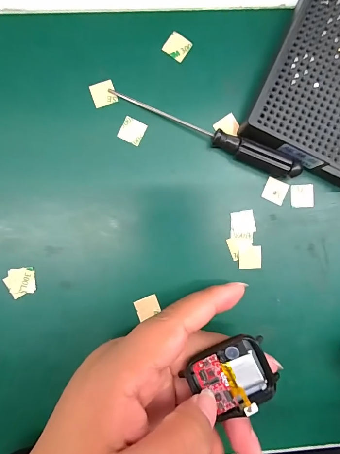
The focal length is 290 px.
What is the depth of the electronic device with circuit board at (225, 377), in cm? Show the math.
Edge pixels: (193, 394), (263, 351)
True span across the view ≈ 4.5 cm
Span in the image = √((263 - 193)² + (394 - 351)²) = 82 px
Depth = focal length × true span / span in the image = 290 × 4.5 / 82 = 15.9 cm
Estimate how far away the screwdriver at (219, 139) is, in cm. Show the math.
Edge pixels: (109, 93), (302, 171)
True span across the view ≈ 13.4 cm
Span in the image = √((302 - 109)² + (171 - 93)²) = 208 px
Depth = focal length × true span / span in the image = 290 × 13.4 / 208 = 18.7 cm
